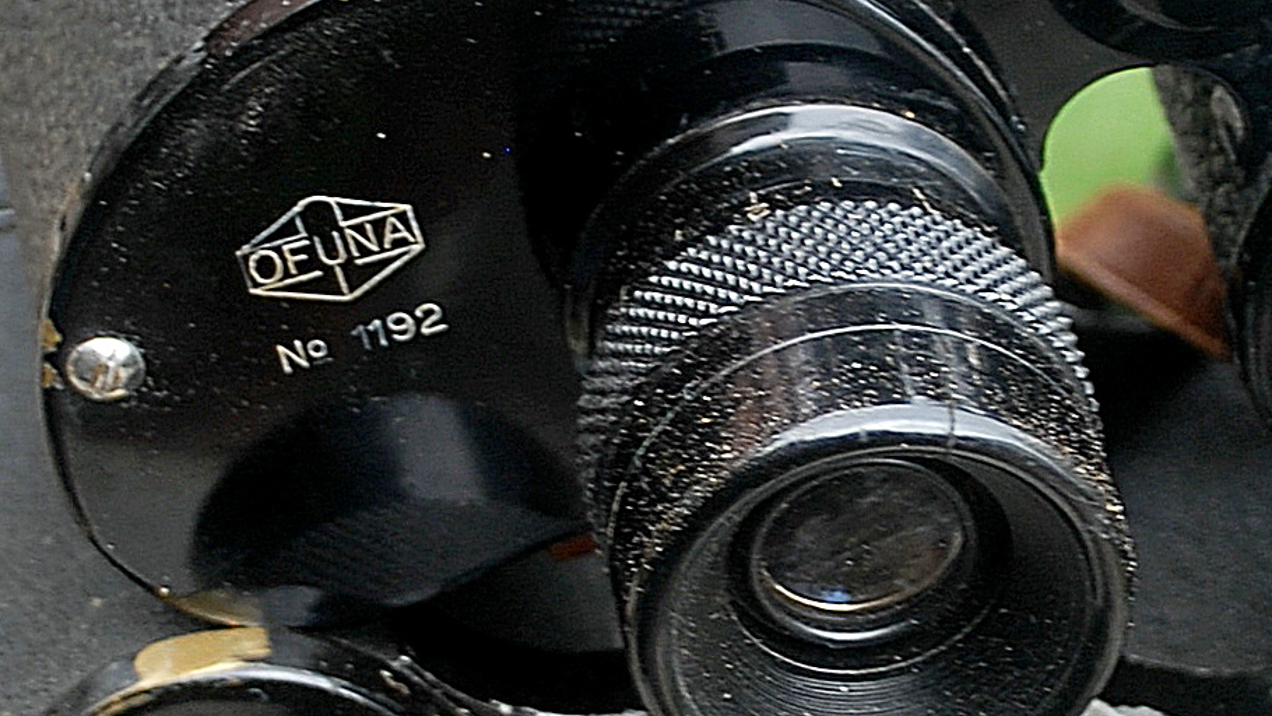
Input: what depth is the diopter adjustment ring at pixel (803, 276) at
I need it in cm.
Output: About 45.6 cm.
